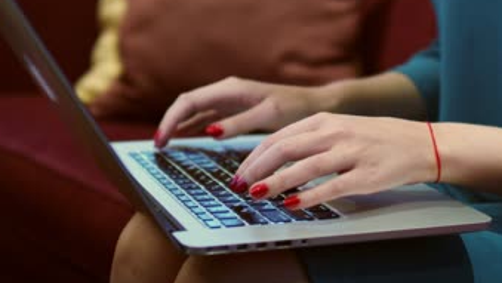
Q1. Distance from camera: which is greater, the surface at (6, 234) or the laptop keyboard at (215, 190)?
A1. The surface at (6, 234) is the farther one.

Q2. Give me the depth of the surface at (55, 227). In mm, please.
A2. 1543 millimeters from the camera.

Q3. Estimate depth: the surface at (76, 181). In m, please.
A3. About 1.540 meters.

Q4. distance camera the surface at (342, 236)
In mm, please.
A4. Maybe 1030 millimeters.

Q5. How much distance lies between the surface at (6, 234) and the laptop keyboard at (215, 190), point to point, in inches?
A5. They're about 22.2 inches apart.

